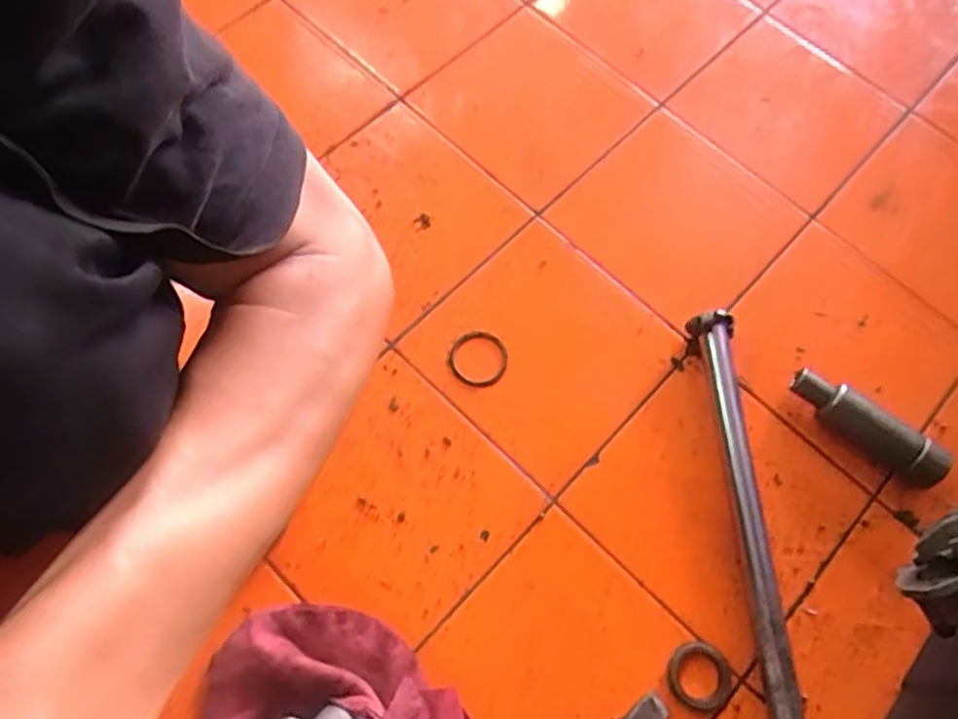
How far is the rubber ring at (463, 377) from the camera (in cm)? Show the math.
Edges: (446, 359), (508, 359)
True size ~ 5.6 cm
Size in the image = 508 - 446 = 62 px
Focal length ~ 680 px
Depth = focal length * true size / size in the image = 680 * 5.6 / 62 = 61.4 cm
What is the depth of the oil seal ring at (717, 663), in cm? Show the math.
Edges: (699, 640), (699, 713)
True size ~ 5.7 cm
Size in the image = 713 - 640 = 73 px
Depth = focal length * true size / size in the image = 680 * 5.7 / 73 = 53.1 cm
